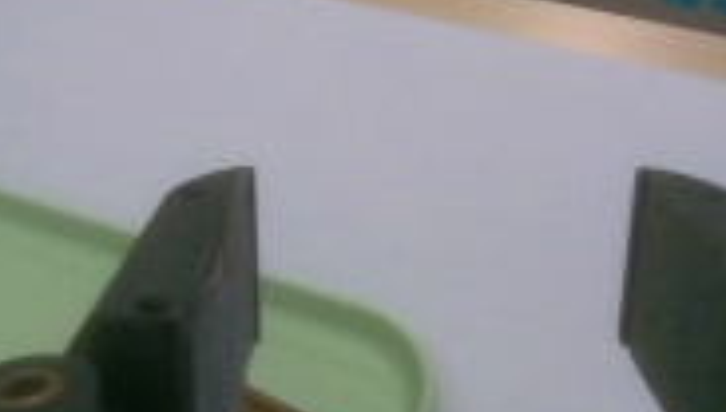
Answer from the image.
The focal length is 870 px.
**Tell me the distance from the camera to pixel (x=513, y=85). Answer in millimeters. Leave out the unit.**
422

**Which would the camera see as farther away: pixel (x=366, y=188) or pixel (x=501, y=33)?**
pixel (x=501, y=33)

**Find the distance between pixel (x=474, y=49) and the camera. Answer in millimeters. Leave out the unit.**
449

**Give the depth of pixel (x=57, y=85) relative to the camera. Answer in millimeters. Leave out the unit.**
405

**Measure pixel (x=474, y=49) to pixel (x=271, y=33), straight line. Answer in millimeters. Leave out the unit.**
107

**Find the distance between pixel (x=271, y=33) and the camera. Answer in millimeters. Leave out the unit.**
453

**Depth of pixel (x=676, y=263) from the viewer (millimeters)? Leave out the unit.**
91

